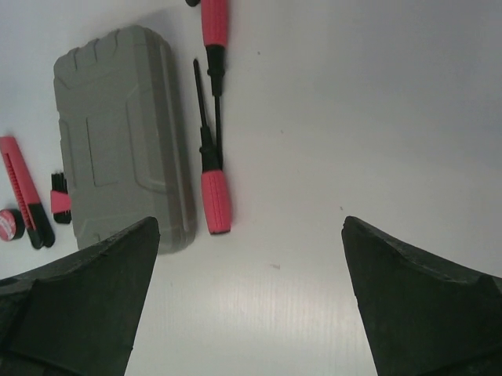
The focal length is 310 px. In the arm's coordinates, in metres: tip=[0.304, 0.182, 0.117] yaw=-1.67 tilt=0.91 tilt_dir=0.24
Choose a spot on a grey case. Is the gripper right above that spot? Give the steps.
Grey case: pixel (124, 146)
Where the gripper would land: (303, 201)
Gap right in the picture: about -0.145 m
Gap up in the picture: about 0.045 m
Picture right, in the arm's axes = (cos(yaw), sin(yaw)) = (cos(-1.67), sin(-1.67)) = (-0.099, -0.995)
Picture up, in the arm's axes = (-sin(yaw), cos(yaw)) = (0.995, -0.099)
Move = gap right * picture right + gap up * picture up = -0.145 * (-0.099, -0.995) + 0.045 * (0.995, -0.099) = (0.059, 0.140) m
Target = tip + move = (0.304, 0.182) + (0.059, 0.140) = (0.363, 0.322) m
Distance to move = sqrt(0.059^2 + 0.140^2) = 0.152 m
Lined up (within 0.02 m)? 0.152 >= 0.02, so no
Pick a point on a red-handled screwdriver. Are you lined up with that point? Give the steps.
Red-handled screwdriver: pixel (213, 182)
Where the gripper would land: (303, 201)
Gap right in the picture: about -0.075 m
Gap up in the picture: about 0.015 m
Picture right, in the arm's axes = (cos(yaw), sin(yaw)) = (cos(-1.67), sin(-1.67)) = (-0.099, -0.995)
Picture up, in the arm's axes = (-sin(yaw), cos(yaw)) = (0.995, -0.099)
Move = gap right * picture right + gap up * picture up = -0.075 * (-0.099, -0.995) + 0.015 * (0.995, -0.099) = (0.022, 0.073) m
Target = tip + move = (0.304, 0.182) + (0.022, 0.073) = (0.326, 0.255) m
Distance to move = sqrt(0.022^2 + 0.073^2) = 0.076 m
Lined up (within 0.02 m)? 0.076 >= 0.02, so no
